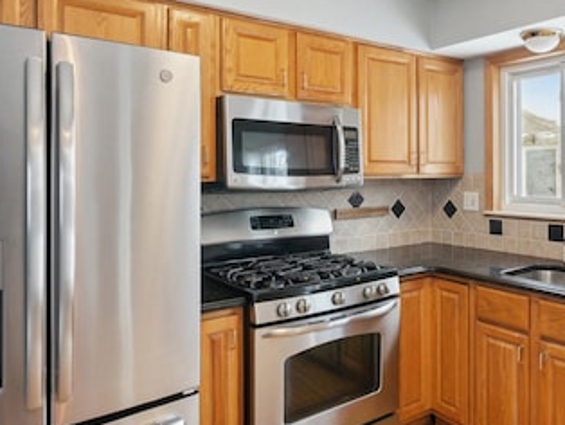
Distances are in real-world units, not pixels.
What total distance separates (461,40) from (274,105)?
46.4 inches

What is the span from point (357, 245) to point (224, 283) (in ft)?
3.57

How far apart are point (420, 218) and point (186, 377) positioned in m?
2.11

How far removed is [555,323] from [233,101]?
1.70 meters

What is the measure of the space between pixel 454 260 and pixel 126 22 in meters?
2.00

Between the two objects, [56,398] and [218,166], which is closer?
[56,398]

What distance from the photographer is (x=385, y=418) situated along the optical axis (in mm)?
2553

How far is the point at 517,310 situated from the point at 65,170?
1.89m

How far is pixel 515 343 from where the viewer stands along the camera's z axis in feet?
7.55

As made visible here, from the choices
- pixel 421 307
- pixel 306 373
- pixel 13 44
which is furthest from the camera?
pixel 421 307

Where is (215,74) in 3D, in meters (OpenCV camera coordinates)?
(-0.28, -0.62, 2.36)

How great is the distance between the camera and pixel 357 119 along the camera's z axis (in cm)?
270

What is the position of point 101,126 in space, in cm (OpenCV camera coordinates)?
(-50, -26, 161)

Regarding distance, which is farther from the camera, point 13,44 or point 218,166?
point 218,166

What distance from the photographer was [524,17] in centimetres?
236

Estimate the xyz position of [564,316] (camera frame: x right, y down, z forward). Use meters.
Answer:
(1.19, 0.44, 2.06)

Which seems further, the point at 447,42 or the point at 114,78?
the point at 447,42

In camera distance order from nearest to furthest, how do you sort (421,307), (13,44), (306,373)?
(13,44) → (306,373) → (421,307)

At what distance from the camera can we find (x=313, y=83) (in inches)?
103

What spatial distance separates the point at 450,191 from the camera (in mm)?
3364

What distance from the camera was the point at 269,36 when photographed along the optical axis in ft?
8.13

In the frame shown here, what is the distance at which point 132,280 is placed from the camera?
1700mm

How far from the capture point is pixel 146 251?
171 centimetres
